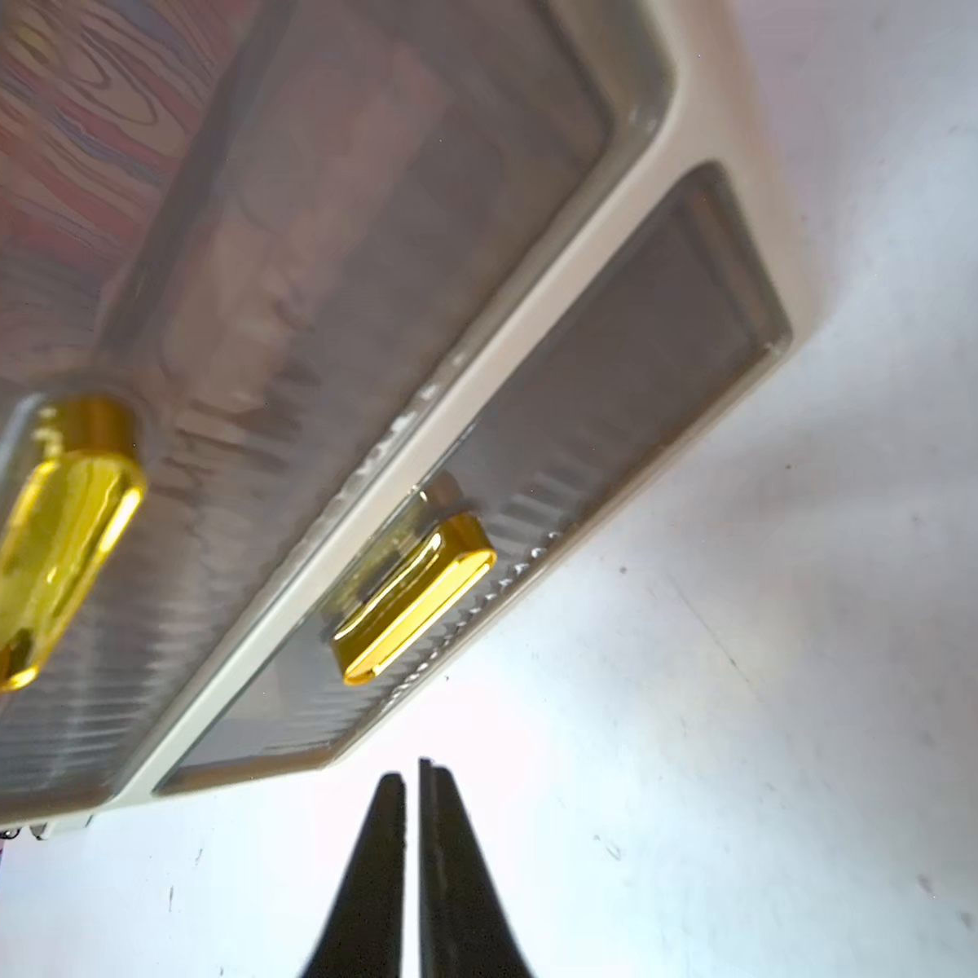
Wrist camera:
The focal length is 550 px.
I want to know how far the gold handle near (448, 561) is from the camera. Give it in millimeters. 122
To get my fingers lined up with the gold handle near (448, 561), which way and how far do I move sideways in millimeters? right by 5
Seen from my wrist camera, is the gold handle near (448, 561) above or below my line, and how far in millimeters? up by 20
